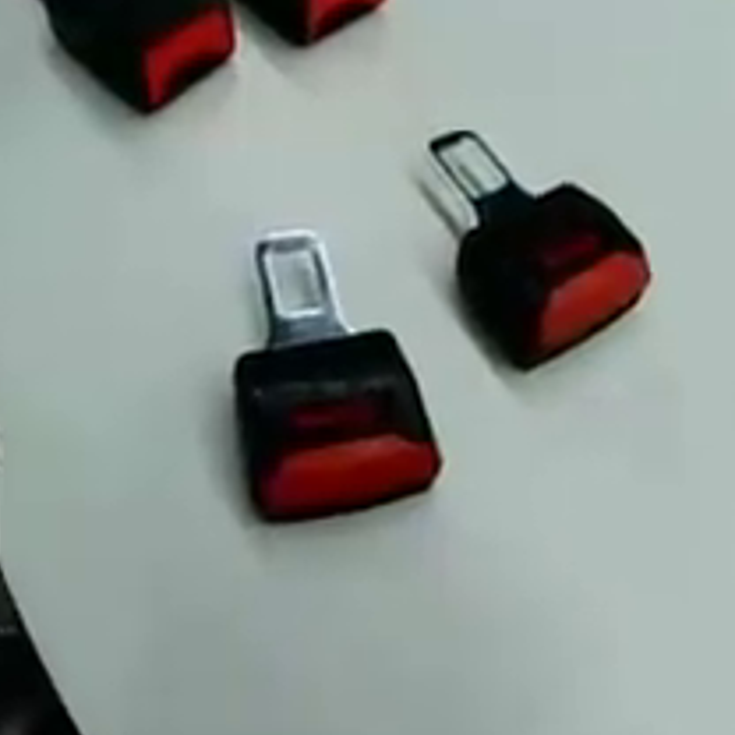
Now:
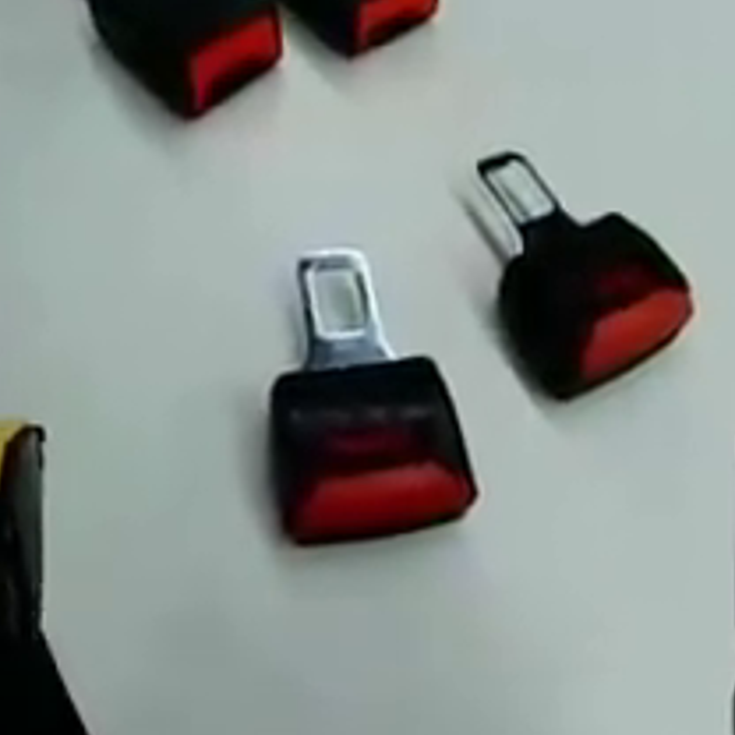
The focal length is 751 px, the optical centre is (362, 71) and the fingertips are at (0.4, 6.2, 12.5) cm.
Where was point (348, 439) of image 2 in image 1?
[311, 415]
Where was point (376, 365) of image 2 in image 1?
[335, 341]
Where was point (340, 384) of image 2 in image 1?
[301, 360]
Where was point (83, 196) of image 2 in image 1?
[45, 192]
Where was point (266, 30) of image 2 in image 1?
[219, 23]
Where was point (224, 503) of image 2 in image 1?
[195, 482]
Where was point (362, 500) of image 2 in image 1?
[328, 474]
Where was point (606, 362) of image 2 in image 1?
[564, 330]
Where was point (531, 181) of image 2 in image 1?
[484, 157]
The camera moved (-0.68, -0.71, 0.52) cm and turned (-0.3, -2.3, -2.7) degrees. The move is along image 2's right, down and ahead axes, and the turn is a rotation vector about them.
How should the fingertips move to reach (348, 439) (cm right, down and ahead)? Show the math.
In image 1: (311, 415)
Lens distortion: too large to triangulate
Estimated depth ~ 17.7 cm
Right of the camera ~ -0.4 cm
Down from the camera ~ 9.5 cm
Offset = (right, down, depth) - fingertips = (-0.4, 9.5, 17.7) - (0.4, 6.2, 12.5) = (-0.8, 3.3, 5.2) cm
If I closed now, would that point be between the fingertips? no
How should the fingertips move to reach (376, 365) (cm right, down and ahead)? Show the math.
In image 1: (335, 341)
Lens distortion: too large to triangulate
Estimated depth ~ 19.6 cm
Right of the camera ~ 0.4 cm
Down from the camera ~ 8.1 cm
Offset = (right, down, depth) - fingertips = (0.4, 8.1, 19.6) - (0.4, 6.2, 12.5) = (0.0, 1.9, 7.1) cm
If I closed now, would that point be between the fingertips? no
